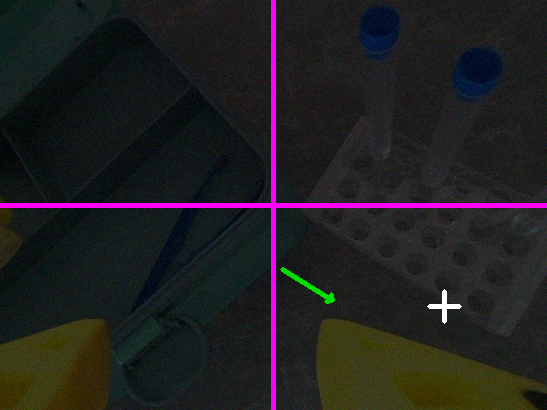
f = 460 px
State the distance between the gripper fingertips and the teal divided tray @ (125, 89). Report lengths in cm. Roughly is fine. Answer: It's 23 centimetres.
